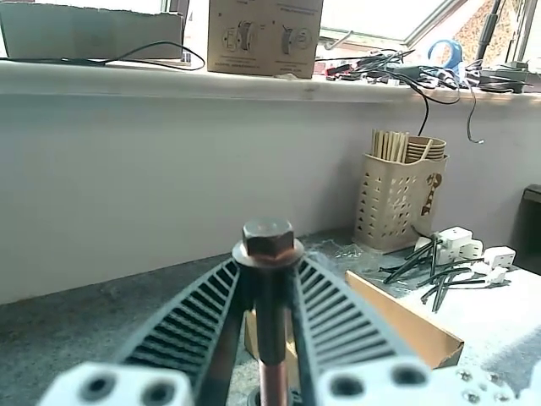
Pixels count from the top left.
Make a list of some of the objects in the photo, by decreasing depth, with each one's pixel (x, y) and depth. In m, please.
1. blue tape roll: [452, 63]; 0.846 m
2. white power plug: [422, 241]; 0.628 m
3. beige plastic basket: [394, 197]; 0.623 m
4. white power plug: [455, 238]; 0.613 m
5. white power plug: [502, 256]; 0.608 m
6. white power plug: [472, 250]; 0.604 m
7. white power plug: [445, 256]; 0.597 m
8. white power plug: [479, 267]; 0.585 m
9. white power plug: [497, 276]; 0.563 m
10. brown cardboard box: [259, 37]; 0.563 m
11. black cable: [80, 62]; 0.415 m
12. brown cardboard box: [30, 30]; 0.380 m
13. open cardboard box: [438, 348]; 0.369 m

